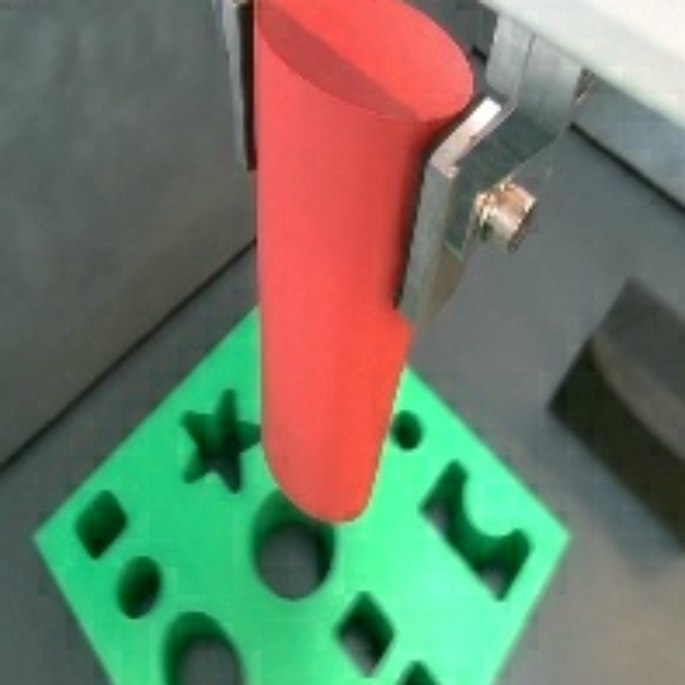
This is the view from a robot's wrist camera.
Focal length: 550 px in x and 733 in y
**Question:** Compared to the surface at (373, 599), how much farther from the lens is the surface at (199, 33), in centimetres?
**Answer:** It's 10.8 centimetres deeper.

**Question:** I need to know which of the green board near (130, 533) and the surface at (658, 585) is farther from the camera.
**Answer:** I'd go with the surface at (658, 585).

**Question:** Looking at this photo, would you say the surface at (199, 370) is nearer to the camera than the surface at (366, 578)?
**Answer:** no

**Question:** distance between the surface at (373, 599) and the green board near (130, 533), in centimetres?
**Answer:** I'd say 14.8 centimetres.

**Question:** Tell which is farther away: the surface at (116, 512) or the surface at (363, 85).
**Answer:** The surface at (116, 512), it's more distant.

